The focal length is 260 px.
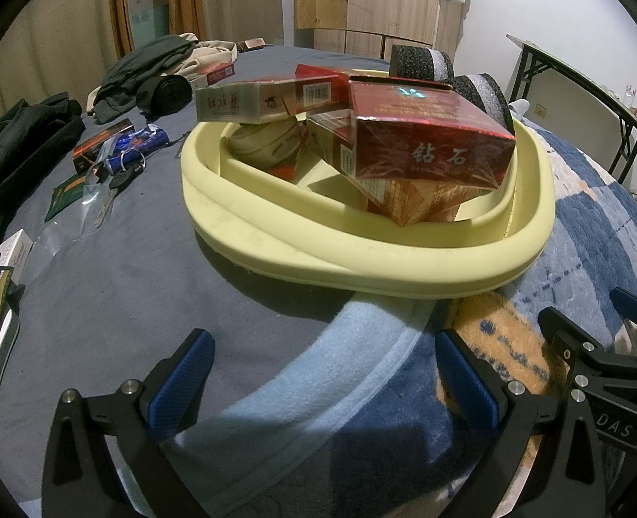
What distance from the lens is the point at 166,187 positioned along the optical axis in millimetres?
177

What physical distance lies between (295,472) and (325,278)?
7.7 cm

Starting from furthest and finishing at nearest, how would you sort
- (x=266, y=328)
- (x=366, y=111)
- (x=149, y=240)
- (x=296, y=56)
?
1. (x=296, y=56)
2. (x=149, y=240)
3. (x=266, y=328)
4. (x=366, y=111)

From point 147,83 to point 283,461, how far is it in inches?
17.62

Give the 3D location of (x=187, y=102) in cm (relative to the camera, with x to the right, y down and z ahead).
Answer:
(-18.8, -22.2, 28.9)

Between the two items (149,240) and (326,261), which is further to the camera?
(149,240)

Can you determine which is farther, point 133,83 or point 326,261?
point 133,83

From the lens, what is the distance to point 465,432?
0.257 ft

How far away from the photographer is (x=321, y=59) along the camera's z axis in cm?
38.0

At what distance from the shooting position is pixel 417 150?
0.241 ft

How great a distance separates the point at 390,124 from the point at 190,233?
129 millimetres

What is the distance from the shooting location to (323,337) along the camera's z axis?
0.089m

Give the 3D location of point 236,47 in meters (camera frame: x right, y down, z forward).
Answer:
(-0.201, -0.506, 0.452)

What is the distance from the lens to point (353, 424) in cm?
8.6

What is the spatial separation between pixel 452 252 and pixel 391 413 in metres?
0.067

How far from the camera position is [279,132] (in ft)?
0.468

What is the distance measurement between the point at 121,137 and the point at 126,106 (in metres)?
0.179

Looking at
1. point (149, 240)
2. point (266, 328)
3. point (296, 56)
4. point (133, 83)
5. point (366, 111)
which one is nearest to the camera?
point (366, 111)

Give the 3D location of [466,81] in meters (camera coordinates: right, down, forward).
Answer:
(0.098, -0.118, 0.122)

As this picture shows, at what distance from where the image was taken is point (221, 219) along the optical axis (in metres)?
0.107

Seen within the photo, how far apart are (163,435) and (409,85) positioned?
0.168 metres

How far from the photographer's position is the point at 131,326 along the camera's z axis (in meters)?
0.108
